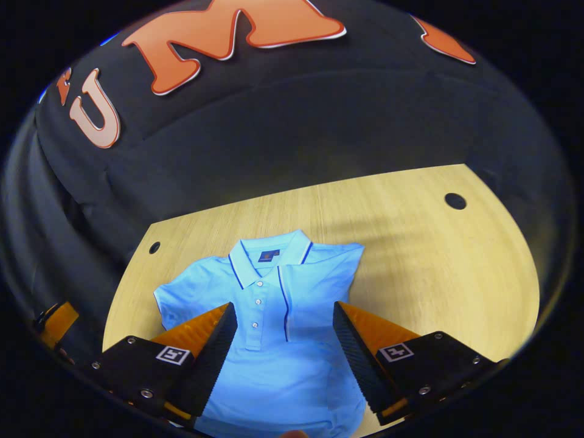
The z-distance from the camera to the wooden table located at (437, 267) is 235 mm.
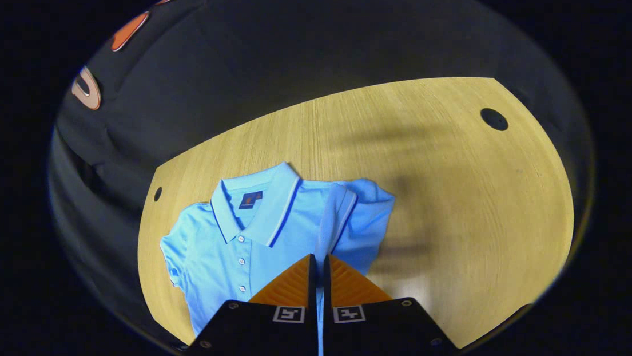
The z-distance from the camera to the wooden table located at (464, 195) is 153 mm.
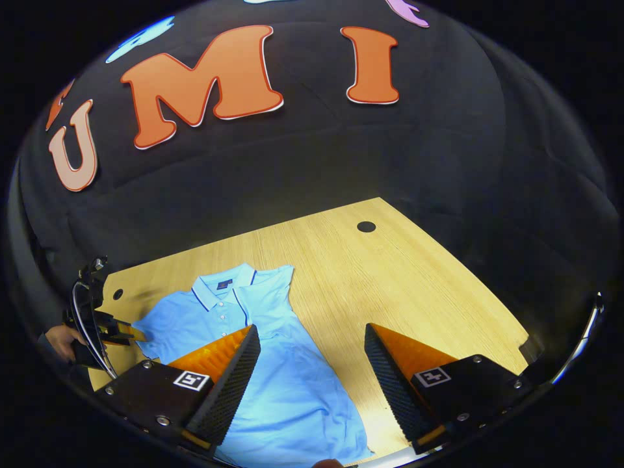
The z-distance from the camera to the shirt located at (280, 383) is 235 mm.
